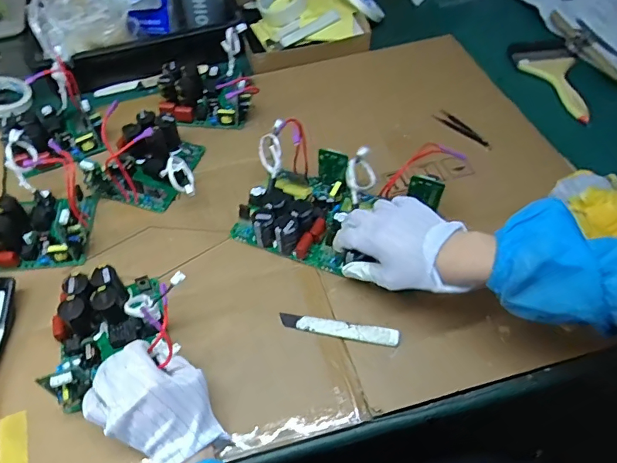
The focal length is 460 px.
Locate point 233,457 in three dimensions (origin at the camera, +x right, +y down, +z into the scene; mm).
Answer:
(-74, 222, 434)

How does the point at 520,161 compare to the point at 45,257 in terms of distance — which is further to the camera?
the point at 520,161

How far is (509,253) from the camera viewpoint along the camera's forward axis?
42.7cm

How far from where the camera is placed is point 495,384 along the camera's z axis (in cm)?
49.5

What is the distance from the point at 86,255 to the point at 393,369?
0.411 metres

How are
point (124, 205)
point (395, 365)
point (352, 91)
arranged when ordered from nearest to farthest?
point (395, 365)
point (124, 205)
point (352, 91)

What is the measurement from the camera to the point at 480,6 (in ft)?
3.186

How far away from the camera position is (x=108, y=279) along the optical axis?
50.0 centimetres

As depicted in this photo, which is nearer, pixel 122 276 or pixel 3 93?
pixel 122 276

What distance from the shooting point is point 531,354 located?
0.519 metres

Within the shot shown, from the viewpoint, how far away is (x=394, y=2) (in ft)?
3.432

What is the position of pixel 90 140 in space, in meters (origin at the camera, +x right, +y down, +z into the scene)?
(-0.338, -0.139, 0.704)

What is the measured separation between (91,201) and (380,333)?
445 millimetres

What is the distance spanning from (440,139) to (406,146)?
55mm

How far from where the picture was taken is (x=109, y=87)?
2.722 feet

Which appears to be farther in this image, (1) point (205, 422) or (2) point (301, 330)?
(2) point (301, 330)

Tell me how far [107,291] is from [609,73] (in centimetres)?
87.1

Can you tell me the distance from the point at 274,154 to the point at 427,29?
586 mm

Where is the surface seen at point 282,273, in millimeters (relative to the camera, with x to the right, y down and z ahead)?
(-33, 53, 563)

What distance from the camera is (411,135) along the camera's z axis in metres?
0.737

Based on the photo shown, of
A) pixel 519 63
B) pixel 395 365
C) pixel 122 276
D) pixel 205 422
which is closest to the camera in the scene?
pixel 205 422

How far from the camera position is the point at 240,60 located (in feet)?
2.694

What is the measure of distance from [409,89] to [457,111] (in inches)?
3.16
